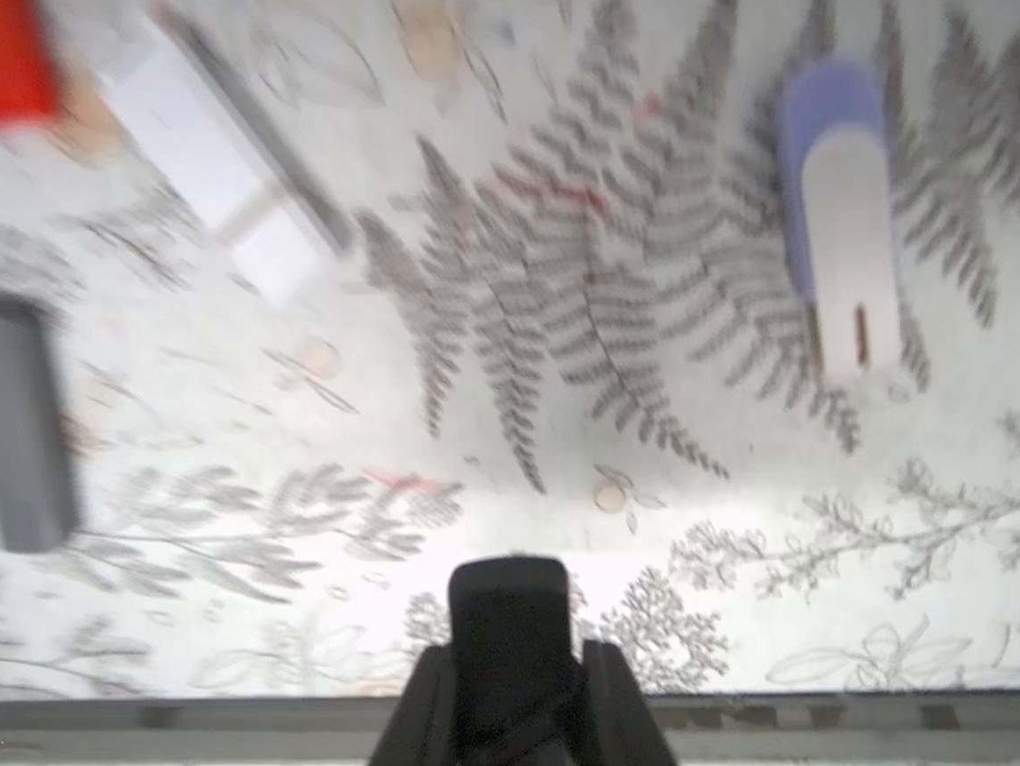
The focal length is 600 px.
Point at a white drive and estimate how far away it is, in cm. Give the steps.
Position in the image: (207, 146)
Opposite edges: (177, 192), (255, 128)
Span in the image = sqrt((255 - 177)**2 + (192 - 128)**2) = 101 px
True span ~ 2.0 cm
Depth = focal length * true span / span in the image = 600 * 2.0 / 101 = 11.9 cm
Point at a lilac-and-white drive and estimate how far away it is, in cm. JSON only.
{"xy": [843, 219], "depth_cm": 11.5}
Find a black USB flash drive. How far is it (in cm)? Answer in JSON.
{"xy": [510, 612], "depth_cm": 8.7}
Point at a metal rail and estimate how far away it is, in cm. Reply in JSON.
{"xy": [46, 754], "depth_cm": 16.8}
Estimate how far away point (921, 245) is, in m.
0.125
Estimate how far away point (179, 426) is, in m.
0.140
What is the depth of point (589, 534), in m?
0.144
